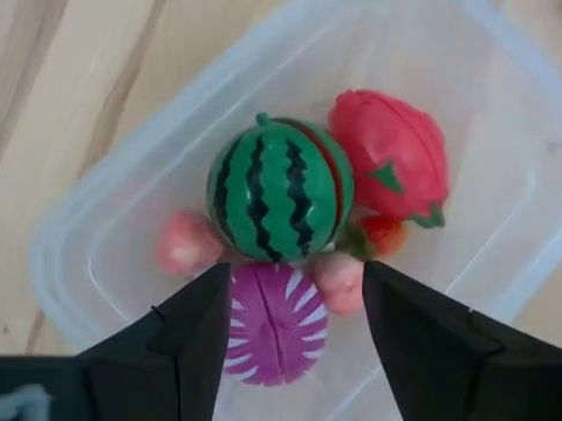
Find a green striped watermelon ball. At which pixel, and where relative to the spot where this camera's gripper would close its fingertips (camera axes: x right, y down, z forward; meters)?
(280, 201), offset (-0.005, -0.022, 0.031)

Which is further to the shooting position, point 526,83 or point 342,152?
point 526,83

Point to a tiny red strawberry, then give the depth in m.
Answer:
[383,234], 0.184 m

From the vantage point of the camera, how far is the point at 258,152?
14.4cm

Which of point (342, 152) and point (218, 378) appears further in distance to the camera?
point (342, 152)

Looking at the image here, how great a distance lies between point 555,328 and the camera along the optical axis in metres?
0.221

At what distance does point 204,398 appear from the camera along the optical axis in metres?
0.075

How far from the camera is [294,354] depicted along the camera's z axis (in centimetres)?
15.5

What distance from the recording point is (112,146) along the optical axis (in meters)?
0.191

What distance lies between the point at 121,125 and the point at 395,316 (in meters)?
0.167

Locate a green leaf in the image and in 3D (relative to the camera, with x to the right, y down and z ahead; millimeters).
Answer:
(388,178), at (46, -14, 166)

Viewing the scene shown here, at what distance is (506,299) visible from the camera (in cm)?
21.8

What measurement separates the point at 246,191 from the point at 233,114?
0.254ft

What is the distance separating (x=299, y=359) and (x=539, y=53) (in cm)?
23.4

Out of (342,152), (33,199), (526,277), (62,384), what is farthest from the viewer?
(526,277)

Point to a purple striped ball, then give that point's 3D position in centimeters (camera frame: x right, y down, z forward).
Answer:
[276, 318], at (-0.2, 4.4, 15.3)

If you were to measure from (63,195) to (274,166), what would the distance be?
0.116 meters

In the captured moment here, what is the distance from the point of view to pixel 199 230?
0.164 metres

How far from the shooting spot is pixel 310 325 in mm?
158

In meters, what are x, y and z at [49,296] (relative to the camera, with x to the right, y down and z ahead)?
(-0.114, 0.042, 0.179)

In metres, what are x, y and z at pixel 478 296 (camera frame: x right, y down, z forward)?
(0.109, 0.048, 0.216)
